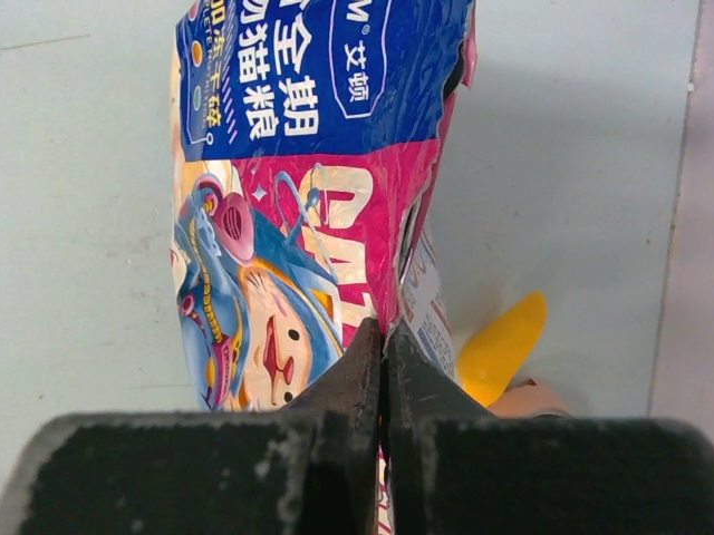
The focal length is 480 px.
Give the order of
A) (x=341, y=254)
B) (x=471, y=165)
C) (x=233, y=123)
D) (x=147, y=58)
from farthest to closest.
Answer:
1. (x=471, y=165)
2. (x=147, y=58)
3. (x=233, y=123)
4. (x=341, y=254)

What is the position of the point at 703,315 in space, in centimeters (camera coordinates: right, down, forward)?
(42.9, 6.0, 56.5)

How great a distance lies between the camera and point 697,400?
57.2cm

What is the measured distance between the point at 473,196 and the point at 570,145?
0.136 metres

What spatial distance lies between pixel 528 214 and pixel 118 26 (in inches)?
15.64

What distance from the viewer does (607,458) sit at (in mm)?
31

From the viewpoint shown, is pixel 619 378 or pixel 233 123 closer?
pixel 233 123

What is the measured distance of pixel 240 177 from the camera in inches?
7.75

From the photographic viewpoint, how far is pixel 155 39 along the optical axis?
0.356 meters

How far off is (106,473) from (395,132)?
0.120m

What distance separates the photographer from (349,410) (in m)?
0.078

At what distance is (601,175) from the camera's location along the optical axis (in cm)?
52.9

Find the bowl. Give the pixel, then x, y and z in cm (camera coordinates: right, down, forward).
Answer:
[533, 399], at (18.5, 13.8, 49.0)

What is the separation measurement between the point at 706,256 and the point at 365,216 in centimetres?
59.7

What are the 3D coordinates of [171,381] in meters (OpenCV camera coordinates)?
(-0.149, 0.092, 0.395)

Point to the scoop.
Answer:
(500, 346)

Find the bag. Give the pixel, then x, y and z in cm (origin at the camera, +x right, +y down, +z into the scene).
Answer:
(299, 167), at (-1.9, -3.4, 16.4)

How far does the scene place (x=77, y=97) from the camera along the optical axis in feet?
1.130

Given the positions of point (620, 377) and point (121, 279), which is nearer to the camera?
point (121, 279)

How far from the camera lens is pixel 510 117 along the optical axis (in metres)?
0.474
